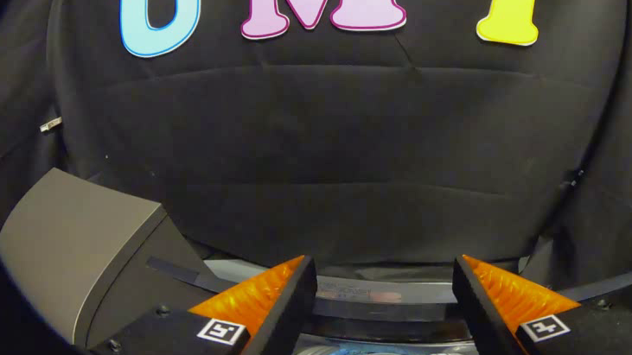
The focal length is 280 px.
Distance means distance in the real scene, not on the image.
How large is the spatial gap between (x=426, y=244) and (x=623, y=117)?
0.757 meters

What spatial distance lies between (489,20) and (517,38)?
0.082m

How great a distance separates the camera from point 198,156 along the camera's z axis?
31.19 inches

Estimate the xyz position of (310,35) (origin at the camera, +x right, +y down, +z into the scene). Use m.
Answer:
(-0.027, -0.335, 0.526)

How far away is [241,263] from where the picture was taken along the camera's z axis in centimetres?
122.5

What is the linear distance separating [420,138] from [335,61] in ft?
0.938

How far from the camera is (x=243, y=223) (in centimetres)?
94.4

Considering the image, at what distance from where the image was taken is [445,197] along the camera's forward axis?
2.372ft

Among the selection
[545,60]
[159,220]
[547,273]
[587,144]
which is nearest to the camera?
[159,220]

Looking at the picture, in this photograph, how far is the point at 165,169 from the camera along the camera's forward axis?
0.854 metres

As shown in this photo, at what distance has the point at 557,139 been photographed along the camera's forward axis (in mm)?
539

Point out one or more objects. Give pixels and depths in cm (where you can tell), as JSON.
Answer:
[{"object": "shiny curved strip", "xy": [381, 299]}, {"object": "small square black-and-white marker", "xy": [221, 331], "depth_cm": 7.7}, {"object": "washing machine lid", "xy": [78, 248]}]

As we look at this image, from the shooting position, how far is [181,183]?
88.1 centimetres

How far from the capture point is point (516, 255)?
86.2 cm

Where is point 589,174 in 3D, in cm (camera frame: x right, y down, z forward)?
(74.8, 1.6, 51.7)

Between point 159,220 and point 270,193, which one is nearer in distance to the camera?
point 159,220

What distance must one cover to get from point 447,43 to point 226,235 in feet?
3.245

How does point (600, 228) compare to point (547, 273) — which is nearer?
point (600, 228)
